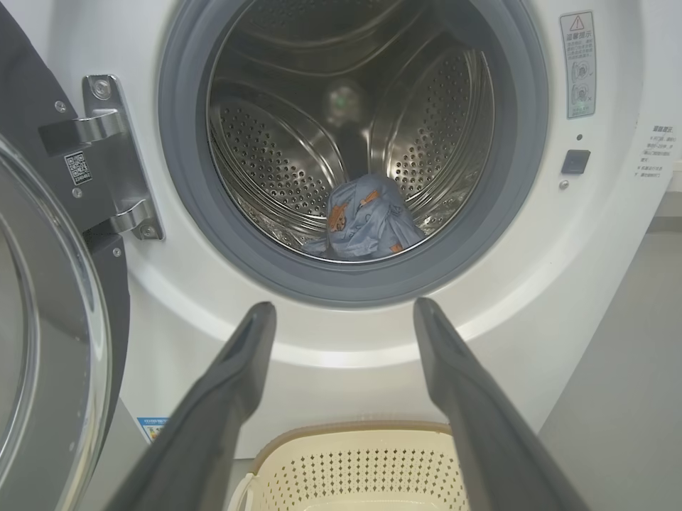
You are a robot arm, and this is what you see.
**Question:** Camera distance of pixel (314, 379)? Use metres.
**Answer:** 0.418 m

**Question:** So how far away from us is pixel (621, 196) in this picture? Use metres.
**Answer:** 0.300 m

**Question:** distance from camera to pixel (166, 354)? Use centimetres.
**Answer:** 38.9 cm

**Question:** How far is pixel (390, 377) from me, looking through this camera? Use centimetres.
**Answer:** 42.0 cm

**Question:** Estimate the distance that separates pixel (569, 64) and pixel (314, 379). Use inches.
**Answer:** 15.8 in

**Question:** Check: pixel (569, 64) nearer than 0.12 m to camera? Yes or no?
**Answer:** no

